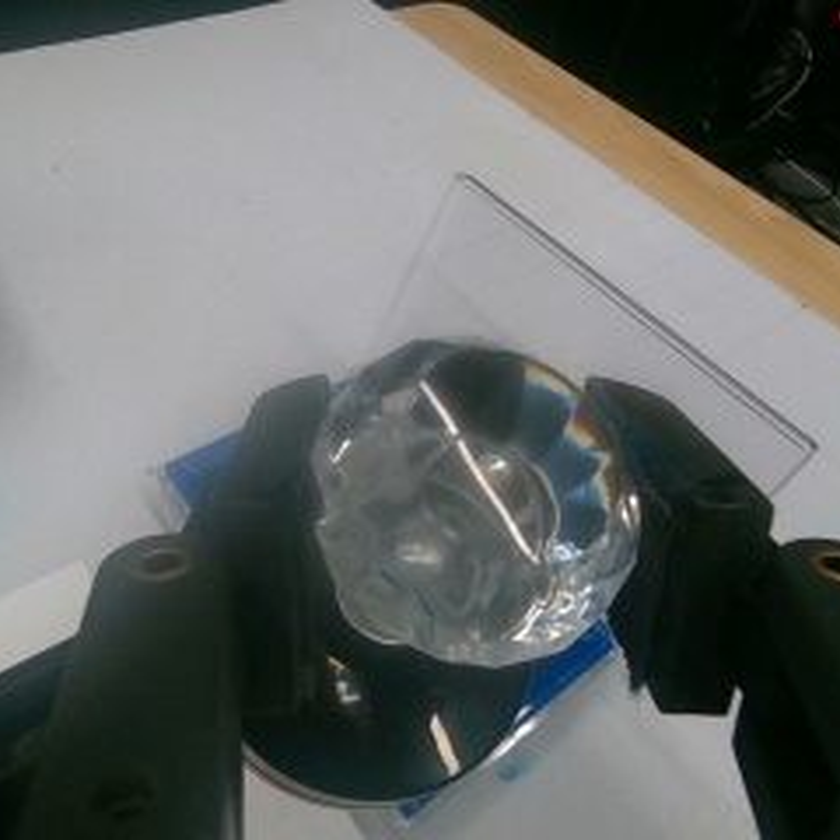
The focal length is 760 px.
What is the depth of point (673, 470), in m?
0.081
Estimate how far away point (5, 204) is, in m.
0.356
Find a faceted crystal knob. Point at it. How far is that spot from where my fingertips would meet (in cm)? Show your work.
Where the fingertips would meet: at (454, 464), depth: about 11.2 cm
Faceted crystal knob: at (474, 488), depth: about 8.2 cm
Forward = object depth - fingertip depth = 8.2 - 11.2 = -3.0 cm
Right of the fingertips: about 0.0 cm
Down from the fingertips: about 0.1 cm
Total distance = sqrt(forward^2 + right^2 + down^2) = sqrt((-3.0)^2 + 0.0^2 + 0.1^2) = 3.0 cm
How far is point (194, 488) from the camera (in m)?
0.252
